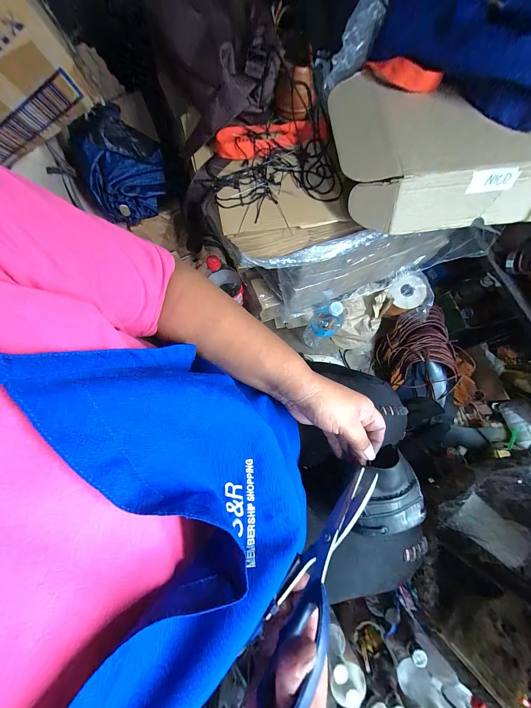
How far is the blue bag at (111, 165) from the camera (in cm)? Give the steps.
Edges: (116, 105), (116, 223)
Real size ≈ 20.0 cm
Size in pixels = 223 - 105 = 118 px
Focal length ≈ 250 px
Distance = focal length · real size / size in pixels = 250 · 20.0 / 118 = 42.4 cm
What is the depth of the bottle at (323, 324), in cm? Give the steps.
Edges: (303, 335), (344, 314)
Real size ≈ 13.3 cm
Size in pixels = √((344 - 303)² + (335 - 314)²) = 46 px
Distance = focal length · real size / size in pixels = 250 · 13.3 / 46 = 72.3 cm
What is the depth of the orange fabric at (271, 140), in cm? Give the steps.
Edges: (213, 145), (328, 136)
Real size ≈ 18.4 cm
Size in pixels = √((328 - 213)² + (145 - 136)²) = 115 px
Distance = focal length · real size / size in pixels = 250 · 18.4 / 115 = 40.0 cm
